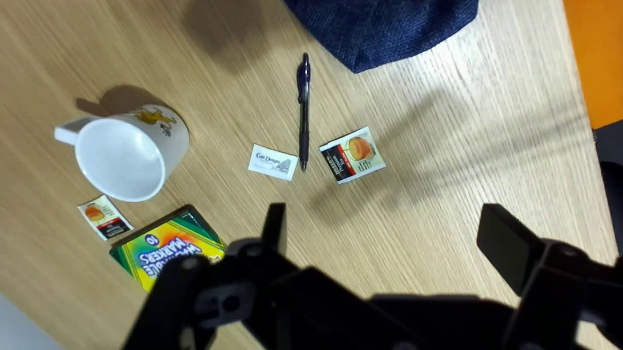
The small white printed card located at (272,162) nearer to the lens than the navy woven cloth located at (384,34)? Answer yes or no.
No.
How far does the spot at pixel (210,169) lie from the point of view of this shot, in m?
0.467 m.
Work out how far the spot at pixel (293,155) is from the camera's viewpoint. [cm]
44.4 cm.
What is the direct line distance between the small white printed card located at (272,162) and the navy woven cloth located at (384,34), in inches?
7.8 in.
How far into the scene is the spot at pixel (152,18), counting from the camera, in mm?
389 mm.
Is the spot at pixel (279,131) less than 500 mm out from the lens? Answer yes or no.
Yes.
